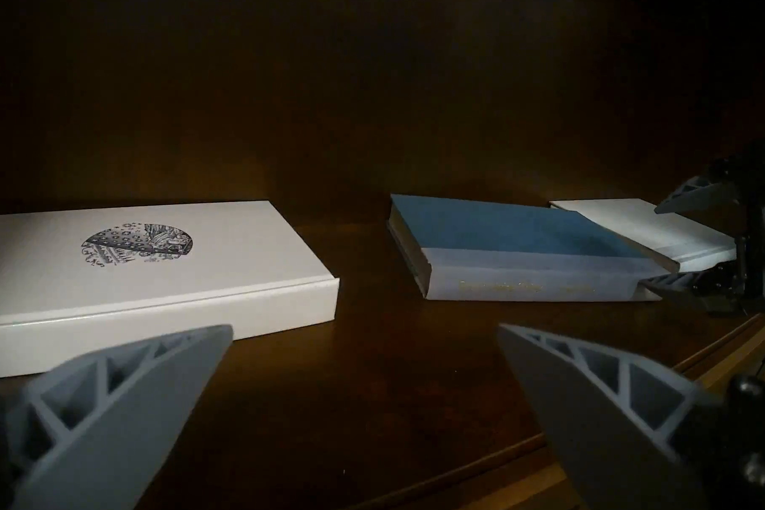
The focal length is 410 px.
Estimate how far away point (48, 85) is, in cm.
28.1
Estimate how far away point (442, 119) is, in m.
0.44
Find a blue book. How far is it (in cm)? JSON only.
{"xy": [463, 248], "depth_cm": 34.3}
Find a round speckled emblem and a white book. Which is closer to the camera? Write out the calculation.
Round speckled emblem: at (147, 242), depth ≈ 28.0 cm
White book: at (43, 289), depth ≈ 21.1 cm
Comparison: 21.1 < 28.0
Answer: white book
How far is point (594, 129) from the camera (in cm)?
55.6
